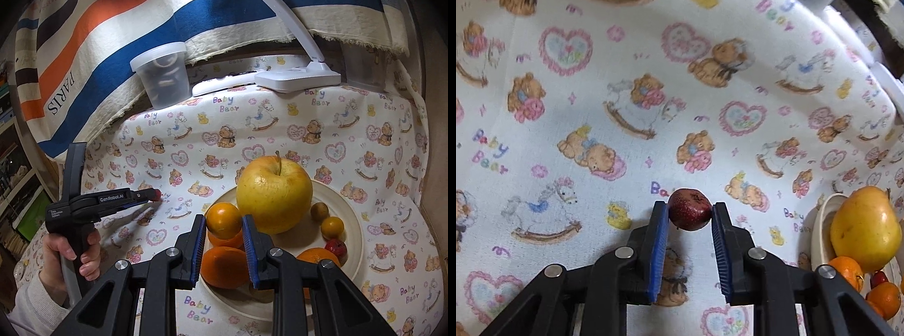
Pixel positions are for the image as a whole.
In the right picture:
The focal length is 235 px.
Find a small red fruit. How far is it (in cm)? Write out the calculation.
Pixel: (691, 209)
Opposite edges: (690, 189), (690, 231)
Apparent span = 231 - 189 = 42 px
Actual span ≈ 2.4 cm
Depth = focal length * actual span / apparent span = 235 * 2.4 / 42 = 13.4 cm
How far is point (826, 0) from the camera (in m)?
0.12
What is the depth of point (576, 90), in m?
0.14
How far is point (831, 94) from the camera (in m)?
0.16
